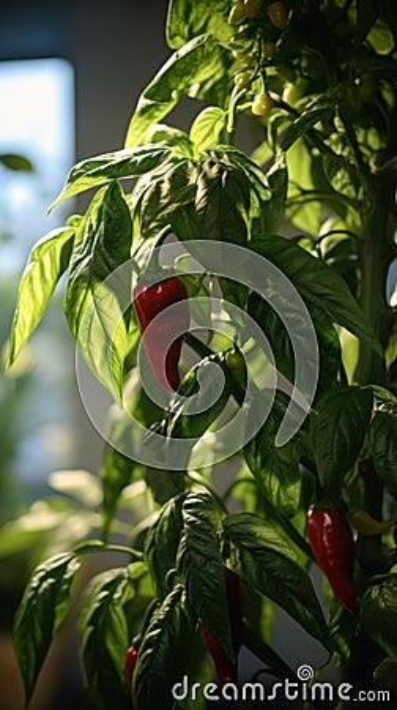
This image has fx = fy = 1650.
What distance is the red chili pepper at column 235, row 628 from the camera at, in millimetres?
941 mm.
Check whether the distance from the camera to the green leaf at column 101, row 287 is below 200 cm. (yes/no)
Yes.
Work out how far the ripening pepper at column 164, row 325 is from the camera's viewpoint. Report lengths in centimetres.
91.6 cm.
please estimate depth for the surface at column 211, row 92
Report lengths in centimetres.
101.3 cm.
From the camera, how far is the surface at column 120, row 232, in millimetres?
890 mm.
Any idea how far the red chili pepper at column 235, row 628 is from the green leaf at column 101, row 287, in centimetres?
21.1 cm.
